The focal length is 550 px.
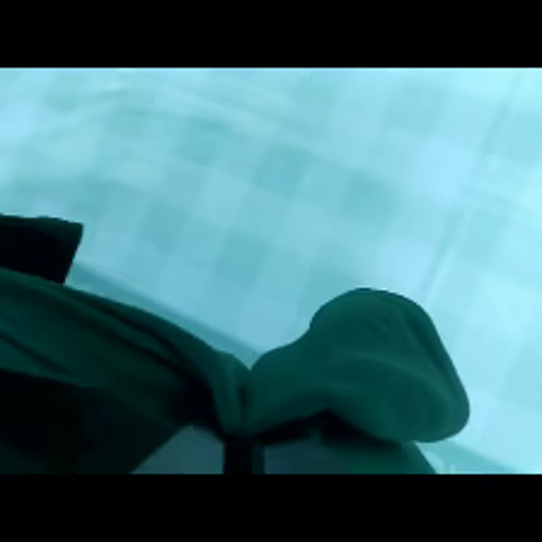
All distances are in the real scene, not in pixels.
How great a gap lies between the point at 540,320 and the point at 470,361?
0.180 feet

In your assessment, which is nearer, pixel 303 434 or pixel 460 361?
pixel 303 434

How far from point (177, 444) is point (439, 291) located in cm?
31.7

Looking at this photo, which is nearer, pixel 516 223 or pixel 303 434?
pixel 303 434

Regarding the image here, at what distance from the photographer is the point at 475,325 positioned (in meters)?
0.403

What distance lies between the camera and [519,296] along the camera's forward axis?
0.398 m

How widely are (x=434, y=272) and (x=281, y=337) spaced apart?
125 mm

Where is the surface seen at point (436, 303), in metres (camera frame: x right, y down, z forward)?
(0.150, 0.002, 0.413)

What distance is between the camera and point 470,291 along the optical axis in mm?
407

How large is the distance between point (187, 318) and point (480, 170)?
254 millimetres

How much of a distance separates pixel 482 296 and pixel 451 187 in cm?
8.5

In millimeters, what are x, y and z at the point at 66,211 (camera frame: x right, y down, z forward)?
(-156, -83, 512)

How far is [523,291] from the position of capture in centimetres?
39.7

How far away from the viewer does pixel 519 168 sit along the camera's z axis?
1.328 ft

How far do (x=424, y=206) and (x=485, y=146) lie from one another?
0.061 metres

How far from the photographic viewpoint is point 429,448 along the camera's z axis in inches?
15.72

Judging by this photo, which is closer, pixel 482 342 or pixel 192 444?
pixel 192 444

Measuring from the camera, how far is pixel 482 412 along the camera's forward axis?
394mm

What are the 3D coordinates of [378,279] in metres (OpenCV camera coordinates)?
(0.110, -0.017, 0.427)

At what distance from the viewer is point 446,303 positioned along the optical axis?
16.18 inches

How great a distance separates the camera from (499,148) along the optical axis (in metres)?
0.410
